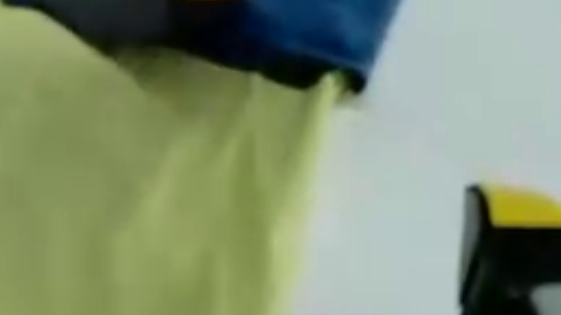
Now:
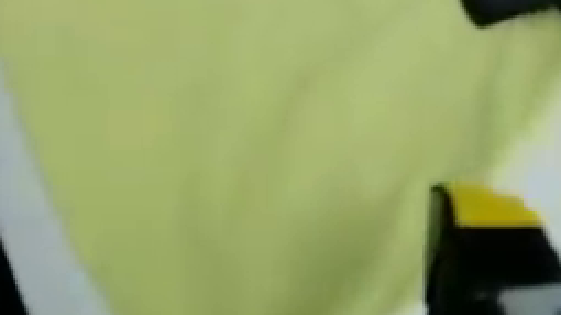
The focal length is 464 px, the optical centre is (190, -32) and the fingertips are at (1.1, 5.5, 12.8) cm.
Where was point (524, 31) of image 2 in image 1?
[264, 123]
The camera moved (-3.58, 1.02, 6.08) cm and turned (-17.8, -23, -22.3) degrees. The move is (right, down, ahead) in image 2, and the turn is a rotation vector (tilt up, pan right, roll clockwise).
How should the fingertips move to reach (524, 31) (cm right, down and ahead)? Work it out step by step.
In image 1: (264, 123)
Lens distortion: too large to triangulate
Depth by eye ≈ 16.4 cm
Right of the camera ≈ 14.6 cm
Down from the camera ≈ 2.8 cm
Offset = (right, down, depth) − fingertips = (14.6, 2.8, 16.4) − (1.1, 5.5, 12.8) = (13.5, -2.7, 3.6) cm
Would the fingertips close on that exact spot? no
